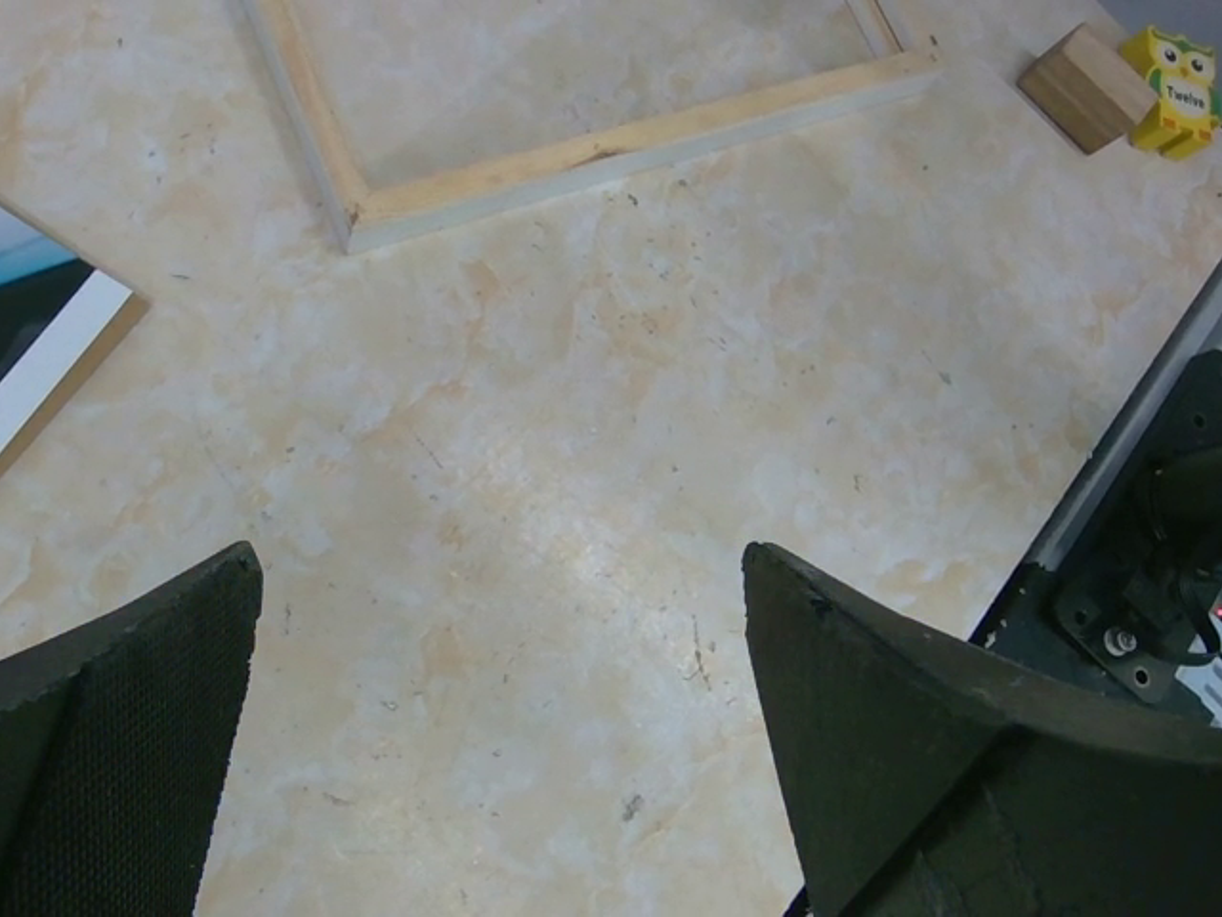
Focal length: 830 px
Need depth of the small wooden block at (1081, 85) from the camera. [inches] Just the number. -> 17.6
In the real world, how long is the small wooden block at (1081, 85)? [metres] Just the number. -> 0.063
